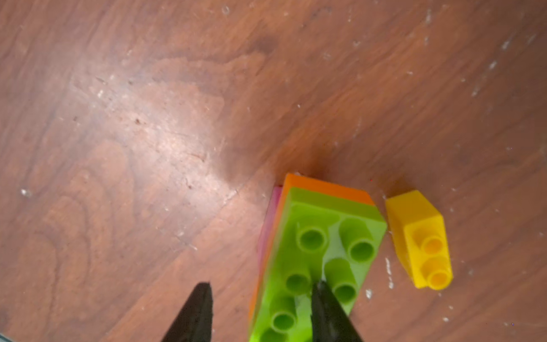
> Estimate the distance that separates the spot at column 421, row 150 and the green toy block at pixel column 319, row 240. I need it in meters.
Roughly 0.064 m
> If I'm looking through this camera, how far away is the spot at column 246, row 48, in meters?
Roughly 0.106 m
> Depth estimate for the green toy block at pixel column 319, row 240, please. I need it in meters.
Roughly 0.096 m
> How far away from the viewer does the spot at column 532, row 278 sit, in meters?
Roughly 0.157 m
